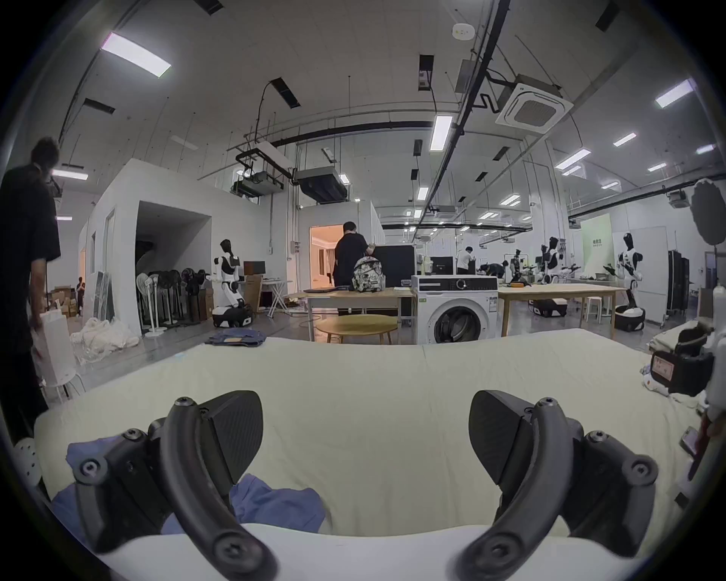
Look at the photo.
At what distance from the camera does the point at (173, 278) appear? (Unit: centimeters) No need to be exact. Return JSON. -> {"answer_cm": 331}
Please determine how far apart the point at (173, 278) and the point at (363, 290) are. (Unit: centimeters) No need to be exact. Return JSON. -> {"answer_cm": 425}
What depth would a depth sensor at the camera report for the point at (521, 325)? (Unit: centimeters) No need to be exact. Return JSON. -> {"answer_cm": 313}
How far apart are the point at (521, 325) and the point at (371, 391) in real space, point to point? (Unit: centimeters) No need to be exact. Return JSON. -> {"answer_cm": 380}
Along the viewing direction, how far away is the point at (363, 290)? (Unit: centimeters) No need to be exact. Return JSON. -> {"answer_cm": 169}
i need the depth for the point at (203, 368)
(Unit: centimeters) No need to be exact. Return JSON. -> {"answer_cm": 58}
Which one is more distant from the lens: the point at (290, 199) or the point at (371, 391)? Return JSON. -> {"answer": "point at (290, 199)"}
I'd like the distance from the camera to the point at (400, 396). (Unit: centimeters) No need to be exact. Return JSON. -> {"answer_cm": 52}
